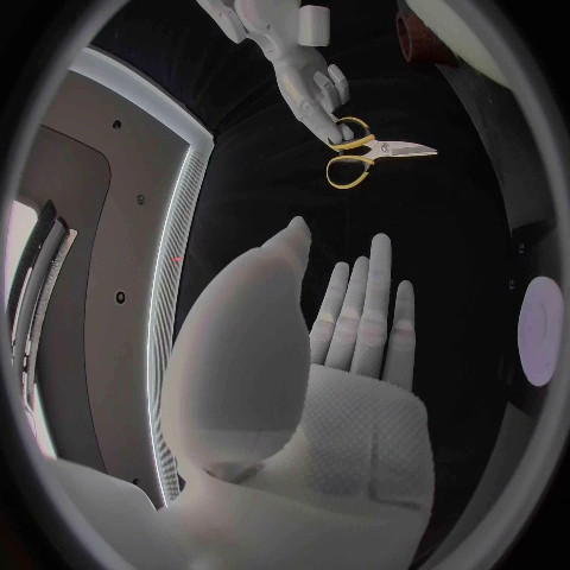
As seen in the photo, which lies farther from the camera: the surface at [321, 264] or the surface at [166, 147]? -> The surface at [166, 147].
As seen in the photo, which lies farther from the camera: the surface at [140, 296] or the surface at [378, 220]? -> The surface at [140, 296].
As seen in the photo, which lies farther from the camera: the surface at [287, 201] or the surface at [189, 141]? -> The surface at [189, 141].
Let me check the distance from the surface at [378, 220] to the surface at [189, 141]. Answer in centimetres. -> ~157.3 cm.
